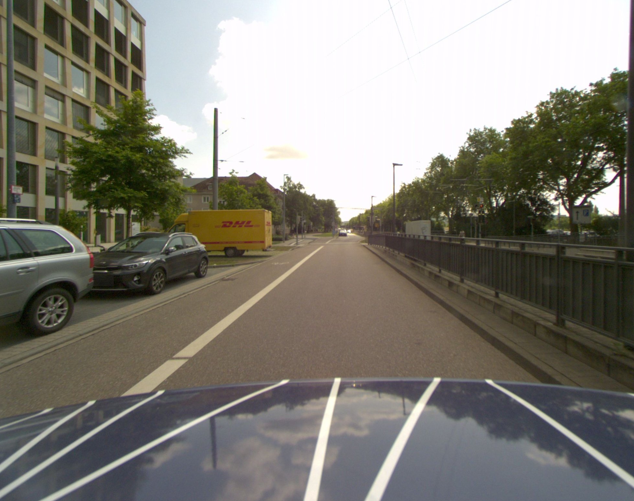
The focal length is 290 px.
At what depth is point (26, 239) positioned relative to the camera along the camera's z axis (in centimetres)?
486

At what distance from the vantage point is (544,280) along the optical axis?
11.4ft

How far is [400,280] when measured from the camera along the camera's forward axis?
9504 millimetres

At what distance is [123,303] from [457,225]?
223 ft

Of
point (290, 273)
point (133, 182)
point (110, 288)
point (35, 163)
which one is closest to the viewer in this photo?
point (110, 288)

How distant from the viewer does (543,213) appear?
123ft

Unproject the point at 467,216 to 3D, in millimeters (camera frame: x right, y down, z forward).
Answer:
(31358, -6966, 58170)

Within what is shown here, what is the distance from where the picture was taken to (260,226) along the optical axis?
17.4m

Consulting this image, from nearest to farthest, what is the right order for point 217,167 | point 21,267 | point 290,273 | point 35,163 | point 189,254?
point 21,267 → point 189,254 → point 290,273 → point 217,167 → point 35,163

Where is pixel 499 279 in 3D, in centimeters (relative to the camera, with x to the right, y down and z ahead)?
(297, 47, 458)

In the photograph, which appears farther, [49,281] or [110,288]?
[110,288]

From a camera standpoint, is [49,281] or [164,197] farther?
[164,197]

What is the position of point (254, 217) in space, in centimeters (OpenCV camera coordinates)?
(-353, -194, 1737)

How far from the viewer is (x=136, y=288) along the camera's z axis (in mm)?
7174

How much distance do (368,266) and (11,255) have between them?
10936 mm

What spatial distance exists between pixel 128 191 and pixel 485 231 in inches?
2153

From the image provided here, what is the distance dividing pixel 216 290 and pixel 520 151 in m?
38.3

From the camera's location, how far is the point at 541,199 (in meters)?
38.0

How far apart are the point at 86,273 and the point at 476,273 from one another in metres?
7.10

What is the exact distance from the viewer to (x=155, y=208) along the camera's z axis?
1339cm

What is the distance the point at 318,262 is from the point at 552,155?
2687cm

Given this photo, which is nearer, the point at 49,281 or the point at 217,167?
the point at 49,281

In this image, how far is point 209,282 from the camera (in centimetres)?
1011
